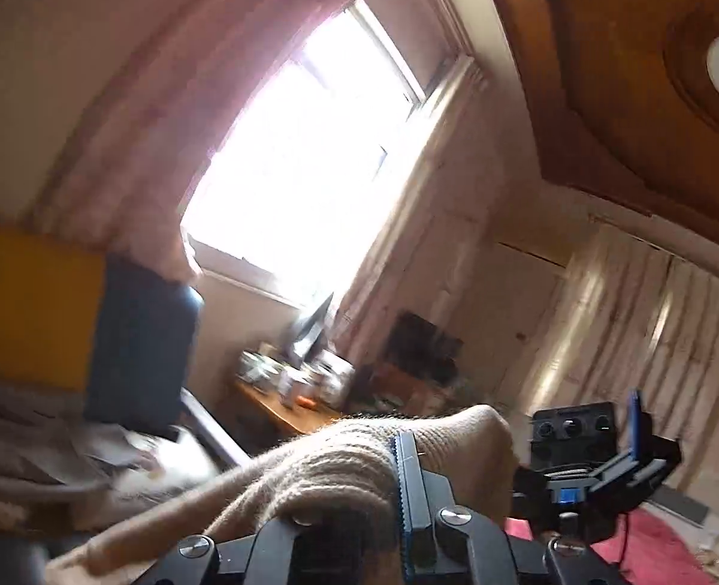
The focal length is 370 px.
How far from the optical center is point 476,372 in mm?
3175

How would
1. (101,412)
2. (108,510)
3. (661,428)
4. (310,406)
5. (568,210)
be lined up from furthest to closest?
(568,210) > (661,428) > (310,406) > (101,412) > (108,510)

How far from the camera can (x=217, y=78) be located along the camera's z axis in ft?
3.23

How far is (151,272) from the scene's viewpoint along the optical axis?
993 mm

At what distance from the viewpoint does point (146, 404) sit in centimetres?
99.5

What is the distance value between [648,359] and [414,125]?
9.249 feet

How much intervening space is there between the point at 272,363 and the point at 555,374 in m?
2.51

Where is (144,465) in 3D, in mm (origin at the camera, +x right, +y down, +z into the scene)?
(-590, 437, 796)

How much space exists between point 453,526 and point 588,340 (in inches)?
138.66

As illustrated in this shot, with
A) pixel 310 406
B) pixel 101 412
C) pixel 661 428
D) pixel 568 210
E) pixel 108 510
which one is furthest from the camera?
pixel 568 210

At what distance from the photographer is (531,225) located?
3.44 metres

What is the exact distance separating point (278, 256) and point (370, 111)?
1012 millimetres

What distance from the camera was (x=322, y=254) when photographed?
6.765ft

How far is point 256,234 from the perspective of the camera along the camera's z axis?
1.68 m

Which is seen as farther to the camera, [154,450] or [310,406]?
[310,406]

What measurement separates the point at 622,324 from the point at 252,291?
3140mm

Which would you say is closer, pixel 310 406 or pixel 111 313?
pixel 111 313

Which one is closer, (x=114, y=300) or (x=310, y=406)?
(x=114, y=300)

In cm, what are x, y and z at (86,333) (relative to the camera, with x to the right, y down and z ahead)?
(-75.4, 8.1, 81.8)

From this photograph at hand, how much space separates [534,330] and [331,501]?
3447 mm

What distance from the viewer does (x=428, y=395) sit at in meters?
2.46

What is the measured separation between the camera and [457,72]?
2.17 meters

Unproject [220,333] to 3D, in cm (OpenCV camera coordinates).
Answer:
(-61.9, 17.0, 156.9)
